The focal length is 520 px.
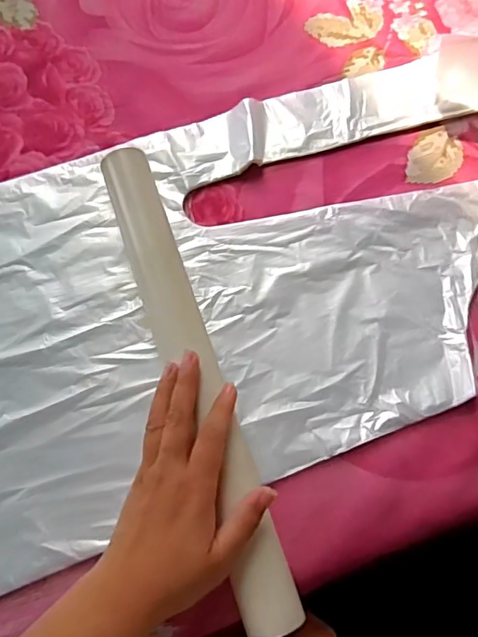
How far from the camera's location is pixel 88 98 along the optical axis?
466mm

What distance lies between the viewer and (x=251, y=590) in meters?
0.338

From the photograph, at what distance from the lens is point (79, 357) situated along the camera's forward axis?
1.329ft

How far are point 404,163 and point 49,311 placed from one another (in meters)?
0.332

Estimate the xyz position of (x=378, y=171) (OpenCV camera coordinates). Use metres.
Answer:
(0.125, -0.132, 0.457)

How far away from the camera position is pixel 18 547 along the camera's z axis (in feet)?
1.200

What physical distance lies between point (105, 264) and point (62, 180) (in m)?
0.086

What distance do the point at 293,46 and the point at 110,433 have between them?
1.287ft

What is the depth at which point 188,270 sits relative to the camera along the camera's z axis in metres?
0.421

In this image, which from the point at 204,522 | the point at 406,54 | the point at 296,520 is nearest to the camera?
the point at 204,522

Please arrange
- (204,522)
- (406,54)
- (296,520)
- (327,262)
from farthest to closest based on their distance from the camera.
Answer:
(406,54) → (327,262) → (296,520) → (204,522)

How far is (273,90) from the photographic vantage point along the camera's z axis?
46.9 cm

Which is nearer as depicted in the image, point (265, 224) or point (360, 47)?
point (265, 224)

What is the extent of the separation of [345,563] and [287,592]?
0.057 meters

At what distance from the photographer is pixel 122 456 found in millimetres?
391

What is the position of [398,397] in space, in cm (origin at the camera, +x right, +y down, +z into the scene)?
(12.1, 6.0, 40.1)

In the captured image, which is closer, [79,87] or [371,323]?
[371,323]

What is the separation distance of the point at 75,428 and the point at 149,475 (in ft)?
0.282

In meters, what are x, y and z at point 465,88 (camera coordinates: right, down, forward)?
(0.204, -0.207, 0.458)

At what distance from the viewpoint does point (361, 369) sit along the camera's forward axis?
409 millimetres

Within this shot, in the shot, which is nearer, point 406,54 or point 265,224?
point 265,224

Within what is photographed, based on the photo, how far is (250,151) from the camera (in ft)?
1.446

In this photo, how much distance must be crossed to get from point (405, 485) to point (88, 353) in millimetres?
258
